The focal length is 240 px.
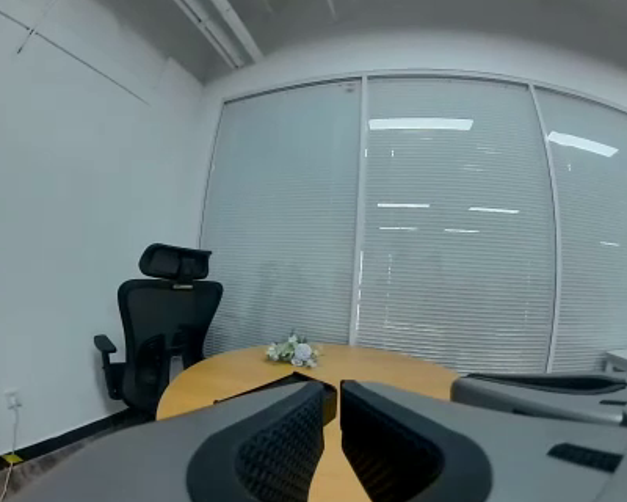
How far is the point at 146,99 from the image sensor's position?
1291mm

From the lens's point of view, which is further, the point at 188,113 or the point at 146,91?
the point at 188,113

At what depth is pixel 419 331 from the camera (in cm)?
106.0

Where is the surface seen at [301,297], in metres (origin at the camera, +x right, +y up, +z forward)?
(-0.067, -0.254, 1.283)

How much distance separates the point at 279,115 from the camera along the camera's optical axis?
1507mm

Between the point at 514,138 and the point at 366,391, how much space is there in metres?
1.631

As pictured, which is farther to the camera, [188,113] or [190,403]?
[188,113]

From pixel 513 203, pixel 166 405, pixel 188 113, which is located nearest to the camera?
pixel 166 405

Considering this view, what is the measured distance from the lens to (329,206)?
1.307 metres

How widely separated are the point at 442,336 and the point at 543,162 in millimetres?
1152

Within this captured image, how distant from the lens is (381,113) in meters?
1.291

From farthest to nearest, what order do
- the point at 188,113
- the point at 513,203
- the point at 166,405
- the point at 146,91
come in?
the point at 188,113
the point at 146,91
the point at 513,203
the point at 166,405

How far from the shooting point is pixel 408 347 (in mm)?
1064

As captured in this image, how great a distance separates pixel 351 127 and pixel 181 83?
4.605 feet

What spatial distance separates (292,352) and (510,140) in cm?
157.8

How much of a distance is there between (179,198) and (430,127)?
171.4cm

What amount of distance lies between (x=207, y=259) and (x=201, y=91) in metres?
1.610

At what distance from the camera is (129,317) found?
2.752 feet

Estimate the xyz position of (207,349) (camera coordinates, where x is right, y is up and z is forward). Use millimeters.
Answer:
(-712, -640, 1434)

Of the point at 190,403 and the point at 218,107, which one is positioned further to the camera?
the point at 218,107

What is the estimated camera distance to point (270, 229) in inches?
55.03

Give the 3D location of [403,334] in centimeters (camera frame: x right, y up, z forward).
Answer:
(44.8, -41.8, 108.1)

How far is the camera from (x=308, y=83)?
1465mm
